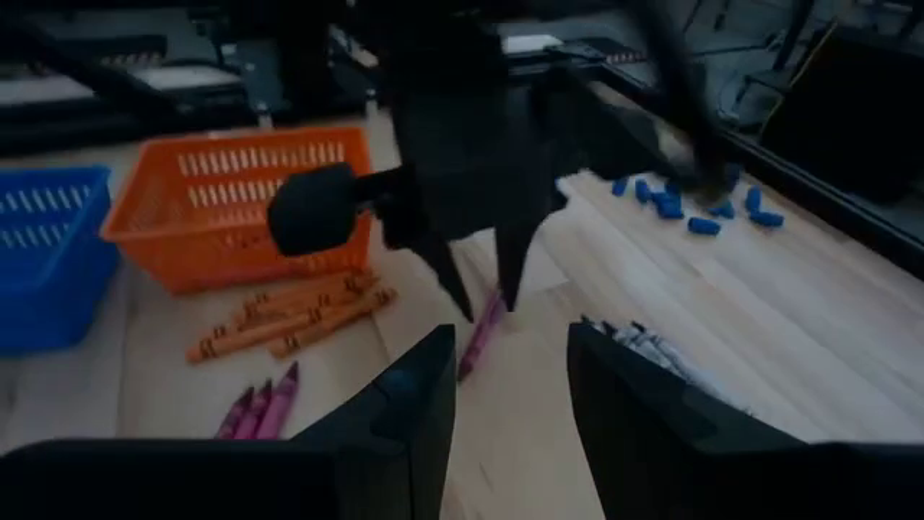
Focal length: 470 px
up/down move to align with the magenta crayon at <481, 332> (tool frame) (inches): 3 down
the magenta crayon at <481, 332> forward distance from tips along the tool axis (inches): 6
